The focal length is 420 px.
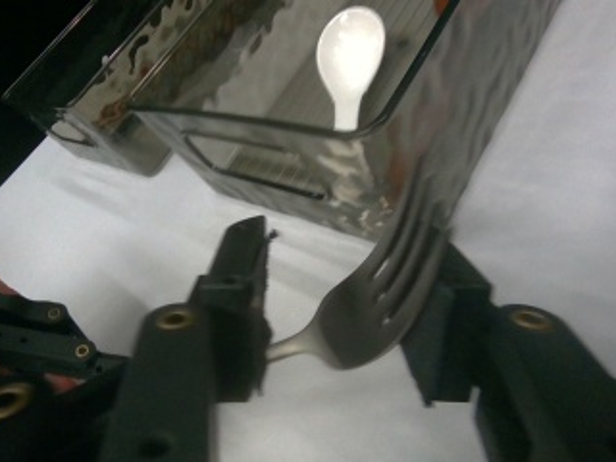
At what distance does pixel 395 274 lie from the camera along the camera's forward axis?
86 mm

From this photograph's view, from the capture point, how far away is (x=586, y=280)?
0.477 ft

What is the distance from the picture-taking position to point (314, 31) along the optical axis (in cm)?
29.9

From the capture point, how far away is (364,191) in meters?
0.149

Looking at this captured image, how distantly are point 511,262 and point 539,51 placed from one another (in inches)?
4.57

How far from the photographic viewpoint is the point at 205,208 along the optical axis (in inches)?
10.25

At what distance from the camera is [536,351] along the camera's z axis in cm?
6.5

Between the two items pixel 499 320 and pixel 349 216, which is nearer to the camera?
pixel 499 320

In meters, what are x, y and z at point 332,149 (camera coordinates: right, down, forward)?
(0.007, -0.026, 0.134)

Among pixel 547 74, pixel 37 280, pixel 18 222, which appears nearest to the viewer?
pixel 547 74

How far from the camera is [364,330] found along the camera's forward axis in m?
0.085

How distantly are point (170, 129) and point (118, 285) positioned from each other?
4.46 inches

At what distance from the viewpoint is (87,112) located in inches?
10.29

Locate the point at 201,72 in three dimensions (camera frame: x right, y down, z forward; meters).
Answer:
(-0.062, -0.092, 0.237)

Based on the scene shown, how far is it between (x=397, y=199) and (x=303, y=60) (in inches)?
7.32

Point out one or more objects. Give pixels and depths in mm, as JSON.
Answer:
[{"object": "tines", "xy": [389, 280], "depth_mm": 86}]

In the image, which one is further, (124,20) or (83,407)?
(124,20)

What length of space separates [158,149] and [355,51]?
0.157m
